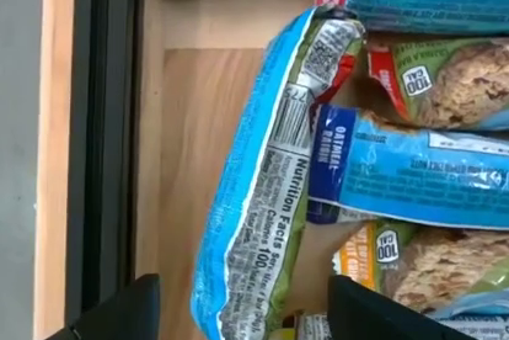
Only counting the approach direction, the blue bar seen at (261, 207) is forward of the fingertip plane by one inch.
